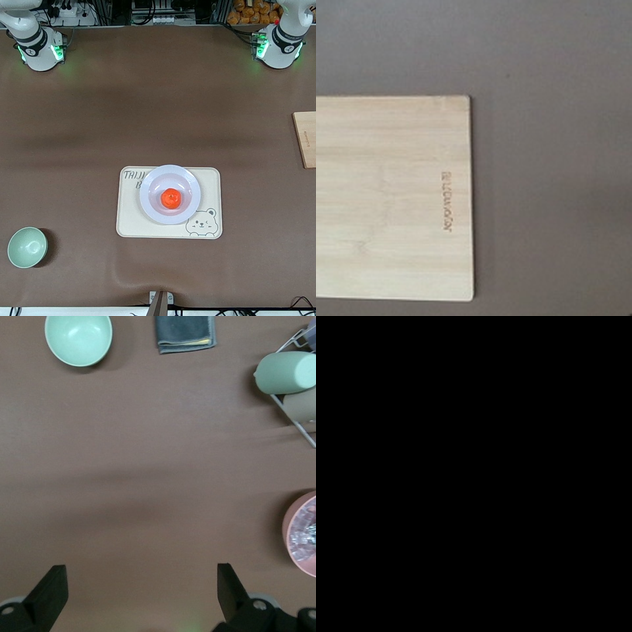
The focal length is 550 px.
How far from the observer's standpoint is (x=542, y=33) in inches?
22.75

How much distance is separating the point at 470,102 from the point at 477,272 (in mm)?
200

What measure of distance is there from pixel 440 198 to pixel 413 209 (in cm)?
3.4

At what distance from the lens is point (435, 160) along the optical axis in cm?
61.0

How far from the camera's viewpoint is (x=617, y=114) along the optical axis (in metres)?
0.59

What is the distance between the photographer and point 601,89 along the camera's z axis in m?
0.58

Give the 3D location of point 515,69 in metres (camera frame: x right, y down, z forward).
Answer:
(0.046, -0.096, 0.589)

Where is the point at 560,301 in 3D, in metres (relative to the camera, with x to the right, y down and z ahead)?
(0.102, 0.167, 0.640)

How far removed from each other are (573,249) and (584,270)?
29mm

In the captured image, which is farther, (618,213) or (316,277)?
(316,277)

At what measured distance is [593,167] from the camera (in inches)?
23.73

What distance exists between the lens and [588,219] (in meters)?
0.62

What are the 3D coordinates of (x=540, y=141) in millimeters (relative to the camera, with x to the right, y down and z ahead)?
(75, -18, 603)

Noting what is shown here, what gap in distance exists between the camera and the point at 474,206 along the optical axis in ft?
2.05

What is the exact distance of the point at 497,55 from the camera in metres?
0.59

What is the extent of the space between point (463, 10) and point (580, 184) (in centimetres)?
22.9

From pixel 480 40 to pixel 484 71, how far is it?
3.4 centimetres

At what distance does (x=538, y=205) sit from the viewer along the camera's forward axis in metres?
0.62

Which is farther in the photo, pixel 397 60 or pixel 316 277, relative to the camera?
pixel 316 277

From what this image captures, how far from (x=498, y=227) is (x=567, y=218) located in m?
0.08
